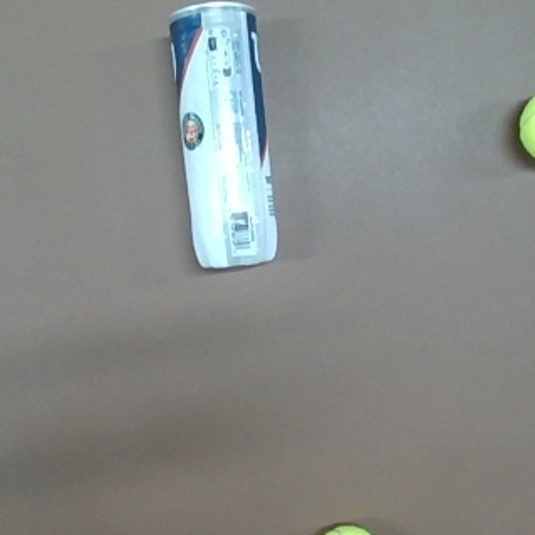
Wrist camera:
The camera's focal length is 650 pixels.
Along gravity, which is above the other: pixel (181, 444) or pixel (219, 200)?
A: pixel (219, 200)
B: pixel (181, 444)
A
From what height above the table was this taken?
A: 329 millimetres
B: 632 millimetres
B
